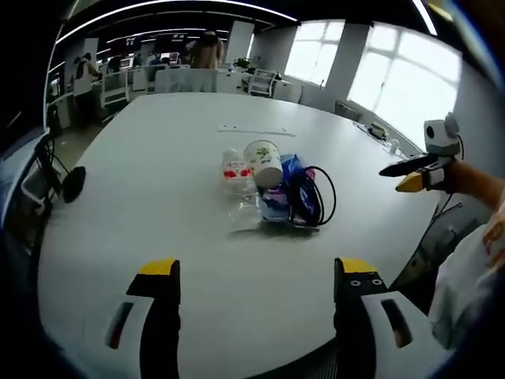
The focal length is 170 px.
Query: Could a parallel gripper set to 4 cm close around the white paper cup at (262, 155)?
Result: No
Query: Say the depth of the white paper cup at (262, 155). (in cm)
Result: 29.8
